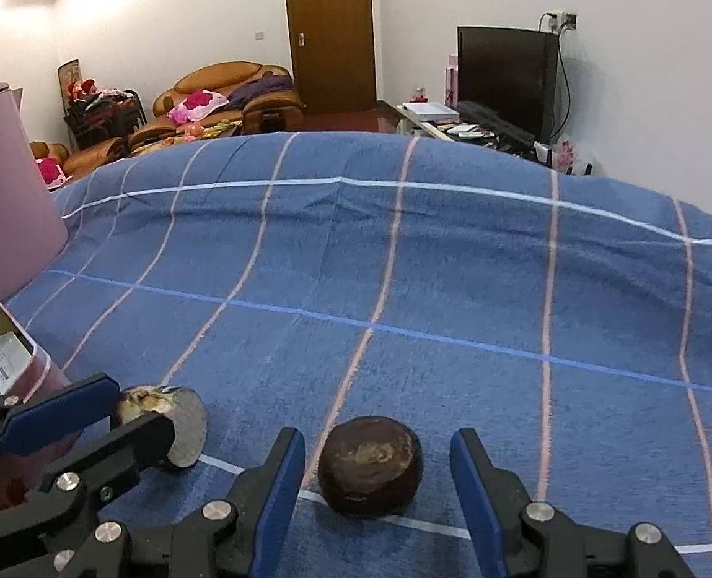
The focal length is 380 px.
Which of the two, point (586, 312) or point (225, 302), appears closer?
point (586, 312)

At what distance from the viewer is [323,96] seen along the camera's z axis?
3870mm

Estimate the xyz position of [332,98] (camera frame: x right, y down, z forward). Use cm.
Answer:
(-28.3, -216.2, 391.1)

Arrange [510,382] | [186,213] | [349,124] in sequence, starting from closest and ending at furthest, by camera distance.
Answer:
[510,382] < [186,213] < [349,124]

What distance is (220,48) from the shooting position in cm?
323.6

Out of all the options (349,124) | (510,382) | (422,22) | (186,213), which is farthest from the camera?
(349,124)

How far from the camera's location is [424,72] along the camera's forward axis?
265.9 centimetres

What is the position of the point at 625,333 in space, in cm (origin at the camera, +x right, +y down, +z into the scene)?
(14.4, 2.0, 16.6)

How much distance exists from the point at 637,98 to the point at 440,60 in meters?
1.784

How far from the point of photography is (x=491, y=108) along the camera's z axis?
4.982ft

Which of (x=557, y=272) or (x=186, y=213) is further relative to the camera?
(x=186, y=213)

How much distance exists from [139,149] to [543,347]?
3.106 meters

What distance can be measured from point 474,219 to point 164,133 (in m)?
3.390

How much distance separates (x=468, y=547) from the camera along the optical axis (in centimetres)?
10.3

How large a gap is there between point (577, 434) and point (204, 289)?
222mm

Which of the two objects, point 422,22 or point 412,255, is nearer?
point 412,255

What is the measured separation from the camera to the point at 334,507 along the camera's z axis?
11.4 centimetres

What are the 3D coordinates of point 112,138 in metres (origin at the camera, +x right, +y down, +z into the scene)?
(-2.351, -1.537, 2.936)

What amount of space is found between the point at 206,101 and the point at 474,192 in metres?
3.434

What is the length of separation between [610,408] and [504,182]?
133 mm

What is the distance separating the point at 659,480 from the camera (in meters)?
0.105

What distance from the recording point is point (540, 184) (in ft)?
0.637

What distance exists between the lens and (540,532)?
0.193ft
